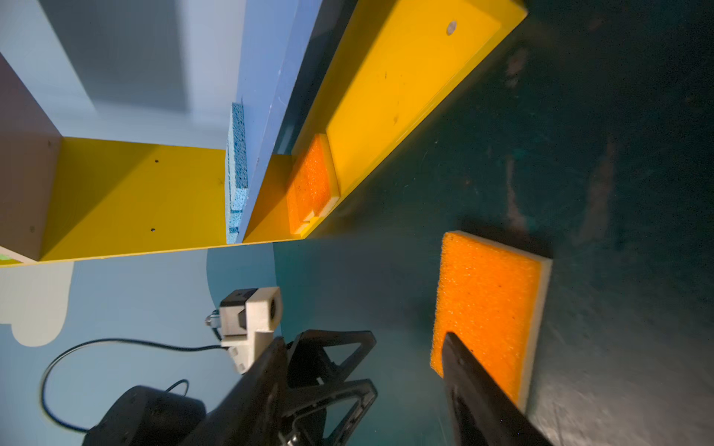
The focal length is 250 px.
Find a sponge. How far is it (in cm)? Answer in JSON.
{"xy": [491, 301], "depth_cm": 17.4}
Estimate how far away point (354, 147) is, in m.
0.344
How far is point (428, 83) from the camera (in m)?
0.227
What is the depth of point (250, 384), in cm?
7.5
